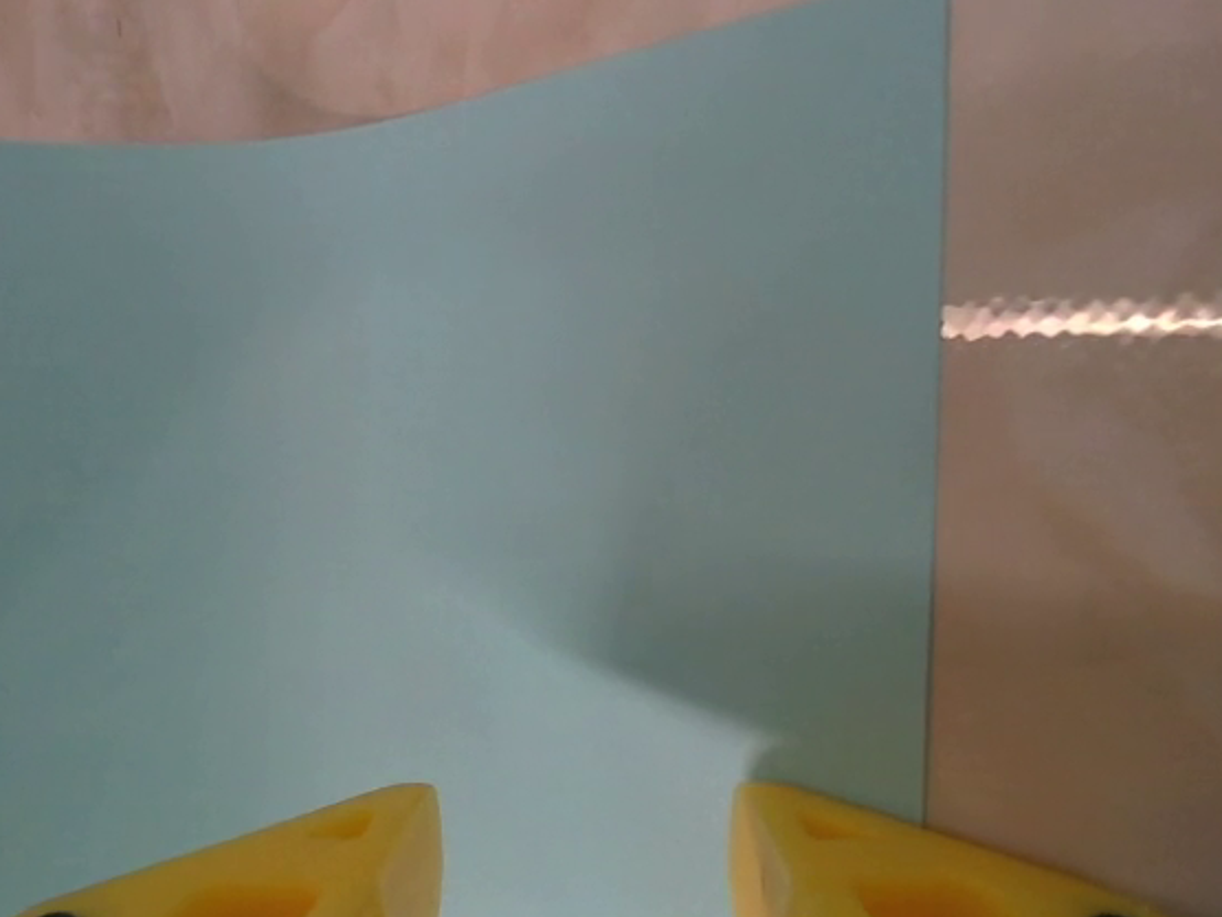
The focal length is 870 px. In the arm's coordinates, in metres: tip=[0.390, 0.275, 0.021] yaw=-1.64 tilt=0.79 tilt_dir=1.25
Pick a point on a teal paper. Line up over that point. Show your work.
Teal paper: pixel (473, 449)
Spot straight below the gripper: (655, 780)
Error right in the image ≈ -0.029 m
Error up in the image ≈ 0.036 m
Image right, in the arm's axes = (cos(yaw), sin(yaw)) = (cos(-1.64), sin(-1.64)) = (-0.069, -0.998)
Image up, in the arm's axes = (-sin(yaw), cos(yaw)) = (0.998, -0.069)
Move = error right × image right + error up × image up = -0.029 × (-0.069, -0.998) + 0.036 × (0.998, -0.069) = (0.038, 0.026) m
New position = tip + move = (0.390, 0.275) + (0.038, 0.026) = (0.428, 0.301) m
Distance to move = √(0.038² + 0.026²) = 0.046 m
Lined up before the move (within 0.02 m)? 0.046 ≥ 0.02, so no
